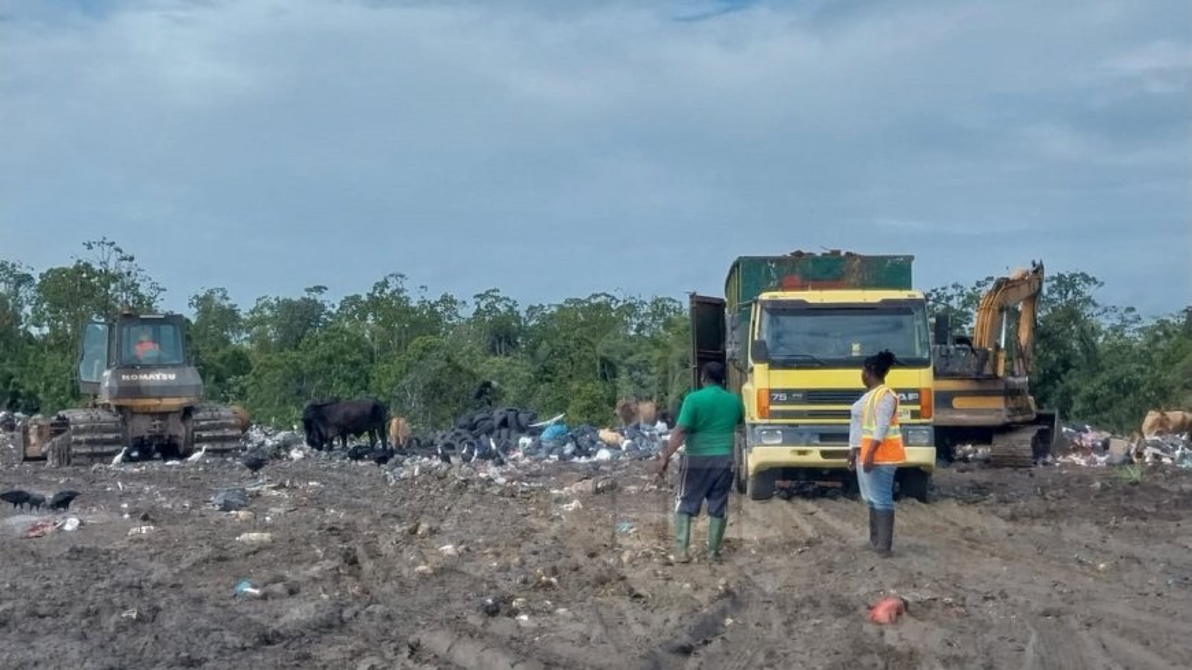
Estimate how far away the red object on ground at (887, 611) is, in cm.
851.6
